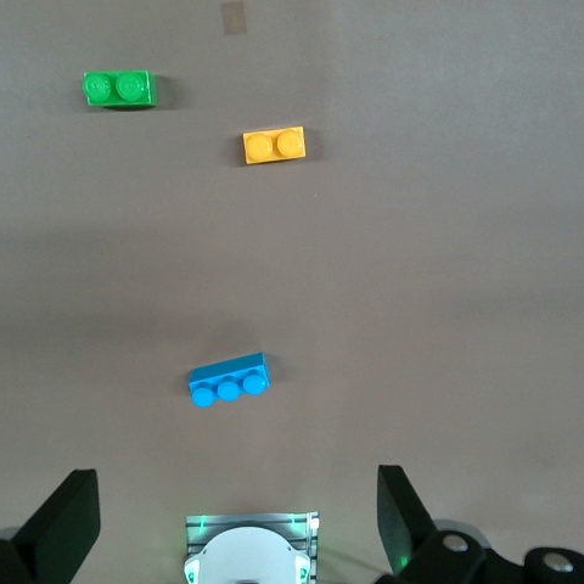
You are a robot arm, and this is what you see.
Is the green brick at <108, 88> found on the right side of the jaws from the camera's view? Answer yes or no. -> no
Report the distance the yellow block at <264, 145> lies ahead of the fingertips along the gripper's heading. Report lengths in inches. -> That'd be 13.3 in.
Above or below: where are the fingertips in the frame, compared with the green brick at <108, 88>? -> The fingertips appear below the green brick at <108, 88> in the frame.
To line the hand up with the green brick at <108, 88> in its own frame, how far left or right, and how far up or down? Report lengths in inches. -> You'd move 5.8 in left and 9.4 in up.
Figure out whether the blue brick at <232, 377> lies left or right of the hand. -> Left, that's it.
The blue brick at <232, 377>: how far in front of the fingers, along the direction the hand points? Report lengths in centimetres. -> Still 40.6 cm.
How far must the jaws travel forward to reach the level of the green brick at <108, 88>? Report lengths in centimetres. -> 31.1 cm more.
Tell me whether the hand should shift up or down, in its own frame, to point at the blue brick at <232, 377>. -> You'd move down.
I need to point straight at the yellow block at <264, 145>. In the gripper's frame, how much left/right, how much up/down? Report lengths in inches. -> You'd move 0.2 in right and 7.5 in up.
